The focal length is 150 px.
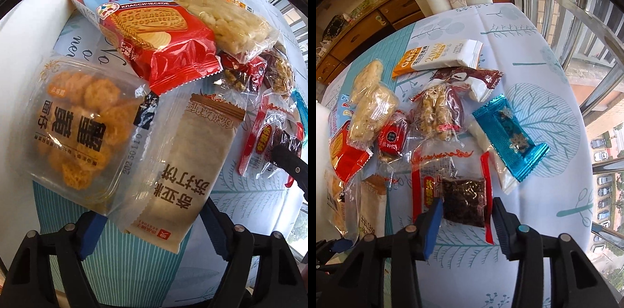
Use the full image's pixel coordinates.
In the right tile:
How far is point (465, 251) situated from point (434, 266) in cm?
4.7

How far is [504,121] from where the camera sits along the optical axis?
0.11m

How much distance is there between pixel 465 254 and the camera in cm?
12.2

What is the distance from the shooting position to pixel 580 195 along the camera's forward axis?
0.11 m

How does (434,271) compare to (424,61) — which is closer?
(434,271)

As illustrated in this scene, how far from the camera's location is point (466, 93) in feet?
0.43

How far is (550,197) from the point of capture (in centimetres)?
11.6

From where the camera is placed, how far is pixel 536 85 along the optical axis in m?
0.14

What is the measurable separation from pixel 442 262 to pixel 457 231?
0.156 feet

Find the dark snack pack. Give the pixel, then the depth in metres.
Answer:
[464,203], 0.110 metres

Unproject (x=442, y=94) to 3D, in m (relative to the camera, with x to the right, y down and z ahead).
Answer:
(-0.024, -0.054, 0.120)

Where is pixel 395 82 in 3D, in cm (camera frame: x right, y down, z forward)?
(-11.1, -11.0, 18.0)

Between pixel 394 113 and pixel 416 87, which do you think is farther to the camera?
pixel 416 87

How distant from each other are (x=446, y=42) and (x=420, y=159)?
15.4 cm

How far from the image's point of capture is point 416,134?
131mm

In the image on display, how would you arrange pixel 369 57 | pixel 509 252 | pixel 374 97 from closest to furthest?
1. pixel 509 252
2. pixel 374 97
3. pixel 369 57

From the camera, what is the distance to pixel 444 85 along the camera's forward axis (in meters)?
0.12

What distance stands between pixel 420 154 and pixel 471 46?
0.456 ft
